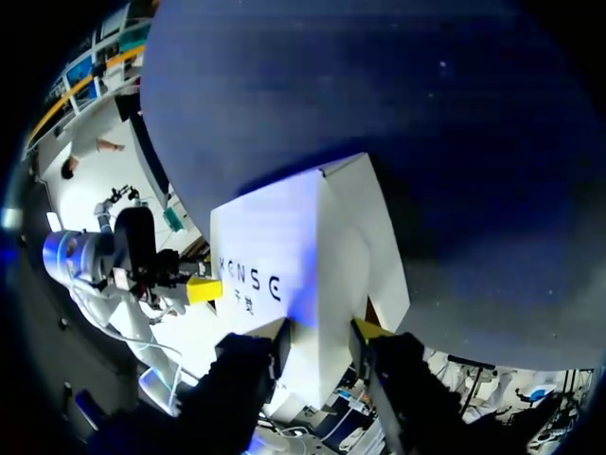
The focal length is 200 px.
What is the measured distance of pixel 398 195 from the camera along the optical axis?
0.359 ft

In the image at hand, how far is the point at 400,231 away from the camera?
12.5 cm

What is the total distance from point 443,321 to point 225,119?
0.958 ft

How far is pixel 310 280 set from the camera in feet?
0.301

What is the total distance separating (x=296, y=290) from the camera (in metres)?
0.100

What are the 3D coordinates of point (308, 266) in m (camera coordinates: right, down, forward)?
(-0.004, 0.011, 0.092)

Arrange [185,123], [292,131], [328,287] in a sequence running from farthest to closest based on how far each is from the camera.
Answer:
[185,123], [292,131], [328,287]

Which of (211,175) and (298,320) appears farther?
(211,175)

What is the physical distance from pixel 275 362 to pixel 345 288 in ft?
0.165

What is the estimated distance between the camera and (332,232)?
90 mm

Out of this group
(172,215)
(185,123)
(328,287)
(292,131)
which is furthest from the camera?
(172,215)

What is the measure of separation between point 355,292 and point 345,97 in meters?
0.108

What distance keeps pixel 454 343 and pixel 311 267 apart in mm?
193

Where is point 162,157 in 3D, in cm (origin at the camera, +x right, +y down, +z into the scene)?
(-49.6, -27.3, 45.1)

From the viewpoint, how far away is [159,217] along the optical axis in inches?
82.09

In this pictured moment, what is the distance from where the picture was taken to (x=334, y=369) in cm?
10.2

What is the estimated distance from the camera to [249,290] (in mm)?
145

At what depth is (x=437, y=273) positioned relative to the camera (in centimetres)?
12.4

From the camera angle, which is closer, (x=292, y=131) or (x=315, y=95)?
(x=315, y=95)

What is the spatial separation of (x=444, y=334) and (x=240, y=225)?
0.729ft

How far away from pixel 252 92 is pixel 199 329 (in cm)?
354.4

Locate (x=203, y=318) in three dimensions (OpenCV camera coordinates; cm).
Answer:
(-188.3, 126.1, 273.3)

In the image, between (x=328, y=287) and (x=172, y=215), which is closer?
(x=328, y=287)
